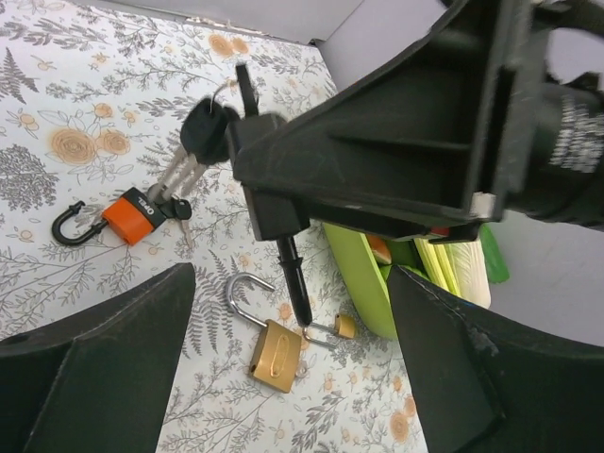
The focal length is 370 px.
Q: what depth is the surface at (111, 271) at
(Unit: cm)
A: The surface at (111, 271) sits about 34 centimeters away.
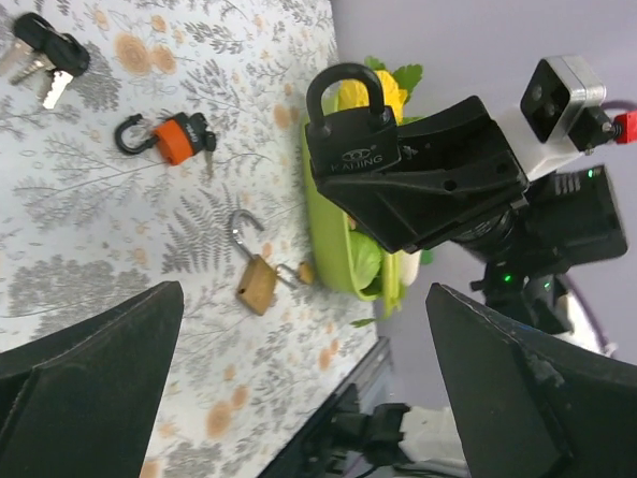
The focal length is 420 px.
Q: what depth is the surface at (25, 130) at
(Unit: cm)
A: The surface at (25, 130) sits about 33 centimeters away.
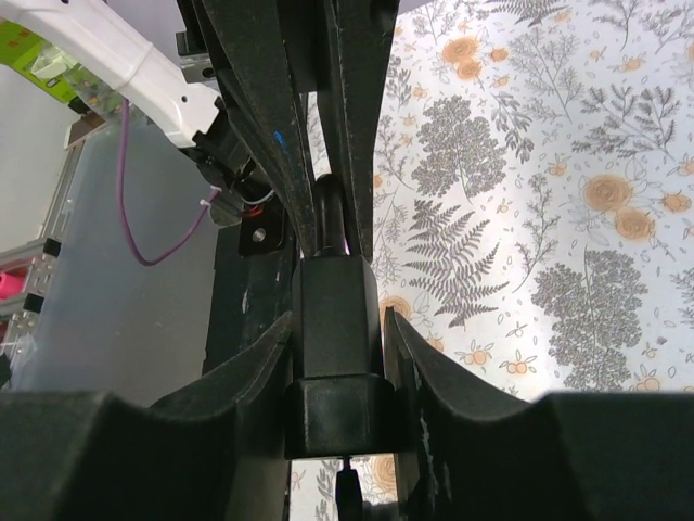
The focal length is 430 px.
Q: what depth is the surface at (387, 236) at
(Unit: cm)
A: The surface at (387, 236) sits about 49 centimeters away.
